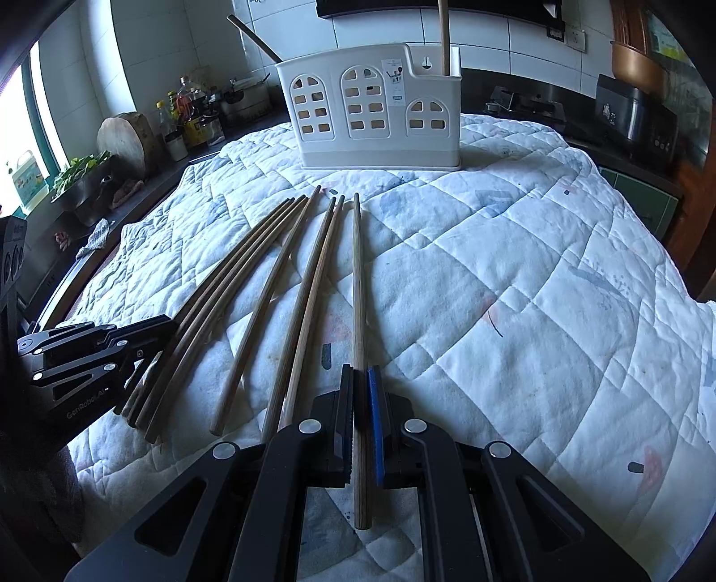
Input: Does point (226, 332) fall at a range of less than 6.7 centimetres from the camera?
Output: no
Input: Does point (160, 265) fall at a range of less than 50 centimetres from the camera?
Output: yes
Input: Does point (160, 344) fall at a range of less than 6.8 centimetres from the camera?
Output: no
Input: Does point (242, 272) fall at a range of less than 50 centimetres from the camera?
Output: yes
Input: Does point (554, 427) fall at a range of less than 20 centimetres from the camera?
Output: yes
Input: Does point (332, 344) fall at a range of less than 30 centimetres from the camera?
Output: yes
